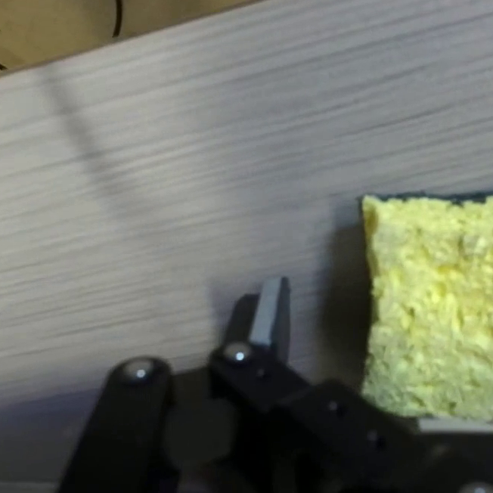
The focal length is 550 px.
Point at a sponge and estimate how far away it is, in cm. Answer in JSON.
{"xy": [468, 253], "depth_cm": 13.4}
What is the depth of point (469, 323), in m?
0.144
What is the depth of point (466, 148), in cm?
14.0
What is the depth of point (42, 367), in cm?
17.6
